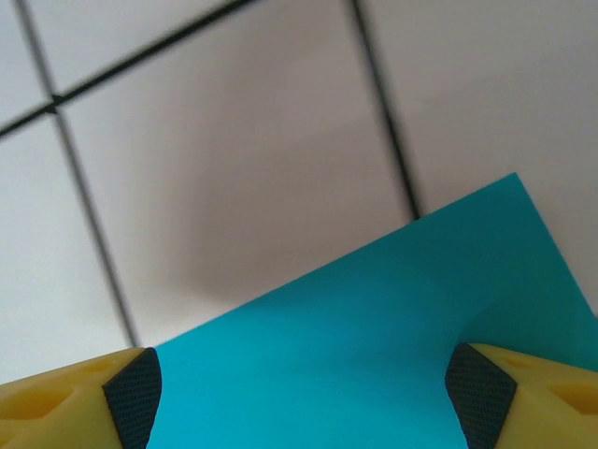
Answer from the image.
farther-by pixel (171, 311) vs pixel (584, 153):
4.0cm
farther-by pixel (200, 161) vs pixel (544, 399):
4.4cm
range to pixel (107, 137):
11.6cm
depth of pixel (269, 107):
9.8cm
